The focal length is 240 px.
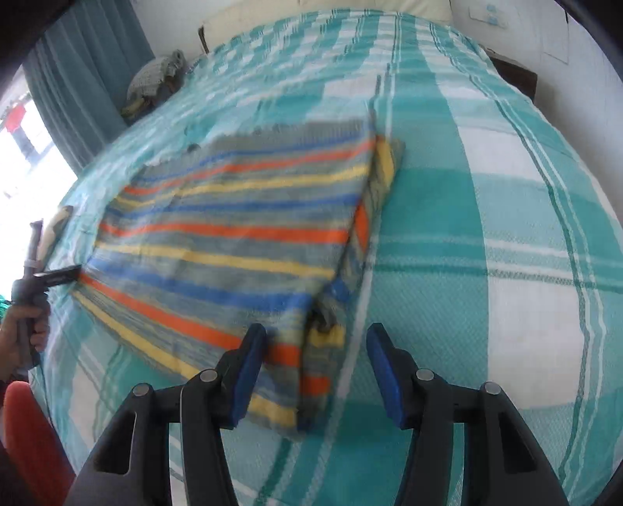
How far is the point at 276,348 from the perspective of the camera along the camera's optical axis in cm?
11.8

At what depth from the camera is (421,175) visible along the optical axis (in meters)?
0.159

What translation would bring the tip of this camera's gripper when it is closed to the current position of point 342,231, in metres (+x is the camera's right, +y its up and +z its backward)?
(0.016, 0.058, -0.013)

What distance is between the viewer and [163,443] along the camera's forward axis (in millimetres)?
49

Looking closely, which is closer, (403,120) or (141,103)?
(403,120)

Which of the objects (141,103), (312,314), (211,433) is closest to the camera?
(211,433)

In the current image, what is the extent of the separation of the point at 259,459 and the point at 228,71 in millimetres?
1408

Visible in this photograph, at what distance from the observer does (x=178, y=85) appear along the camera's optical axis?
1.467 meters

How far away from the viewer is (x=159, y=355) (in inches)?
5.35

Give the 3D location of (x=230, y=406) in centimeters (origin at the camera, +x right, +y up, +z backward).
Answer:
(-2.7, -4.5, -6.4)

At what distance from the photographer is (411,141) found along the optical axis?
0.181 meters

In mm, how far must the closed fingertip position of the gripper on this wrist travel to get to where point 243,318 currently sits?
45

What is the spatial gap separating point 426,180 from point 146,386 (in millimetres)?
201

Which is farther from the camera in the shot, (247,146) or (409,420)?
(247,146)

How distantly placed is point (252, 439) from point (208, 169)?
0.822 ft

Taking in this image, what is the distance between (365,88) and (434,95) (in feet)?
0.332

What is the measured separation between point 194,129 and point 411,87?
36.3 cm

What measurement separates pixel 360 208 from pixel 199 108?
0.645 m

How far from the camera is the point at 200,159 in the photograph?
0.244 meters

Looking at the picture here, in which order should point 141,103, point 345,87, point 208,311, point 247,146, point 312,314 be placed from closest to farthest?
point 312,314
point 208,311
point 247,146
point 345,87
point 141,103

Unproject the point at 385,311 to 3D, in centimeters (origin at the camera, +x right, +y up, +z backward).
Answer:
(3.7, -2.4, -12.3)

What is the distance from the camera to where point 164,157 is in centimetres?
32.4

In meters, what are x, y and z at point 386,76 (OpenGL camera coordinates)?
(0.114, 0.304, -0.280)

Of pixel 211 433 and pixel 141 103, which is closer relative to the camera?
pixel 211 433

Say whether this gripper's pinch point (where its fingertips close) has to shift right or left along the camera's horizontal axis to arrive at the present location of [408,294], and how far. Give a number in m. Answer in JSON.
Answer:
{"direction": "right", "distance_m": 0.050}

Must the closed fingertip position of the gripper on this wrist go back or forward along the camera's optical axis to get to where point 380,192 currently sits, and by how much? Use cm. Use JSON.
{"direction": "forward", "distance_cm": 2.5}

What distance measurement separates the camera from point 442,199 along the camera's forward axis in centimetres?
14.4
